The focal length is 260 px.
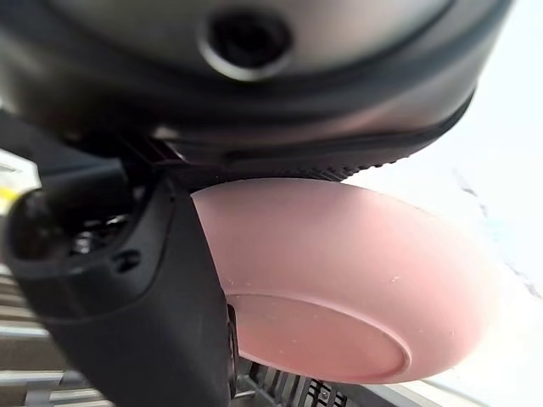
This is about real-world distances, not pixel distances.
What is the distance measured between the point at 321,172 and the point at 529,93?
14.89 inches

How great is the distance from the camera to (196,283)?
67 millimetres

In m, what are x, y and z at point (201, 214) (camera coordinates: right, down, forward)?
(-0.025, 0.000, 0.091)

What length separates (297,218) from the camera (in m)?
0.091

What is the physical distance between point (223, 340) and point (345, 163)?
2.53 inches

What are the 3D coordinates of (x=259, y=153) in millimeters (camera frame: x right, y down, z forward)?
(-3, -14, 61)

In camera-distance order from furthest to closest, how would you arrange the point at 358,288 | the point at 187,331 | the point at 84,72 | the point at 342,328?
1. the point at 342,328
2. the point at 358,288
3. the point at 187,331
4. the point at 84,72

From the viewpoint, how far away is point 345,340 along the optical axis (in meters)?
0.137

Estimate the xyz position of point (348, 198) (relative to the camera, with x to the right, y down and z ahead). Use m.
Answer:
(0.027, -0.005, 0.090)

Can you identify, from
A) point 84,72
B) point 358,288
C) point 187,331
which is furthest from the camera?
point 358,288

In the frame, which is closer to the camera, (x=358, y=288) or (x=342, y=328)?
(x=358, y=288)

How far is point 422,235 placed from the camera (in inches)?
3.64

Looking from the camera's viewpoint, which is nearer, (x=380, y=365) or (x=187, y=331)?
(x=187, y=331)

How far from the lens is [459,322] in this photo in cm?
10.1

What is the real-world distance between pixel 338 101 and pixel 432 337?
102 mm

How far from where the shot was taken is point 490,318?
10.4 cm

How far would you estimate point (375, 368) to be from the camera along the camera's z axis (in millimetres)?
146

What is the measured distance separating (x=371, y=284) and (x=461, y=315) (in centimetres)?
4.3

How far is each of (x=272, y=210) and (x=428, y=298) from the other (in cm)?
6.7

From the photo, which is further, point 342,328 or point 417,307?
point 342,328

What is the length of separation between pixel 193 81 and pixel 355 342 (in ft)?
0.461

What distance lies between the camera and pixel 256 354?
17.1cm

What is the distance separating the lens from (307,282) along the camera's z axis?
0.297 feet
